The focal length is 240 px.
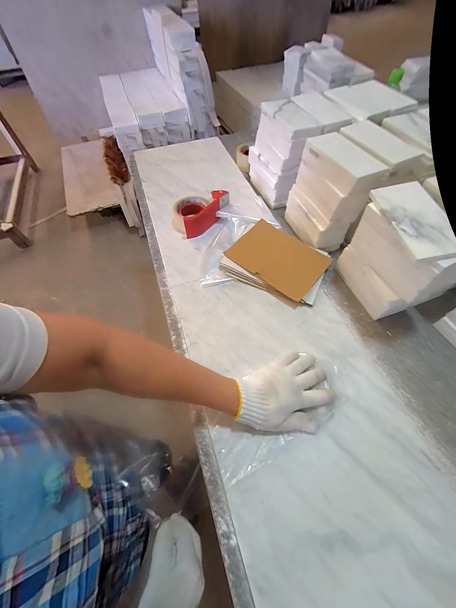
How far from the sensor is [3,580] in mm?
135

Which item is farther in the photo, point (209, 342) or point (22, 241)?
point (22, 241)

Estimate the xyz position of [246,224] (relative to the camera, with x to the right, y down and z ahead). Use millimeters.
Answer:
(46, -200, 618)

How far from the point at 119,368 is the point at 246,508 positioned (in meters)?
0.262

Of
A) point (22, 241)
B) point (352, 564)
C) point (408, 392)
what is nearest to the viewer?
point (352, 564)

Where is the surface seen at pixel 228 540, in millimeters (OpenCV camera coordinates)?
(1, 317, 328)

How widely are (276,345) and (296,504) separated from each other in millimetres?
233

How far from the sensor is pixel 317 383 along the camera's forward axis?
0.421 meters

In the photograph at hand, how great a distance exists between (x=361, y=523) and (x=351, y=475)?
5.2 cm

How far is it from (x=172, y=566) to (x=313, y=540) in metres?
0.186

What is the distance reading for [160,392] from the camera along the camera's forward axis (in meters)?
0.314

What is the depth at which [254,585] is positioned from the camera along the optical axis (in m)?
0.295

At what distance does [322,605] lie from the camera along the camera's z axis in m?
0.286

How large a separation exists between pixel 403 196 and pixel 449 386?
0.340 m

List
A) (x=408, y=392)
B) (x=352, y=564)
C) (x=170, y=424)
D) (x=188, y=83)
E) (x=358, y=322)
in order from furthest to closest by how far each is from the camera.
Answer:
1. (x=188, y=83)
2. (x=170, y=424)
3. (x=358, y=322)
4. (x=408, y=392)
5. (x=352, y=564)

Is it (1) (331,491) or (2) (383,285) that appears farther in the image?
(2) (383,285)

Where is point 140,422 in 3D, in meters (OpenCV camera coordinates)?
(-0.256, 0.347, 0.715)

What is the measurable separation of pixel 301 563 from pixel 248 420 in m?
0.175

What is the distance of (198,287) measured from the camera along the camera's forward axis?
53.1cm

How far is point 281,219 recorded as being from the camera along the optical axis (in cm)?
67.2

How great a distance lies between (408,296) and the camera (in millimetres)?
399

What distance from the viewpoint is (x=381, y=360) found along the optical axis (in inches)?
17.95

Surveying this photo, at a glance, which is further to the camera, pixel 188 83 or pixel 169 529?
pixel 188 83
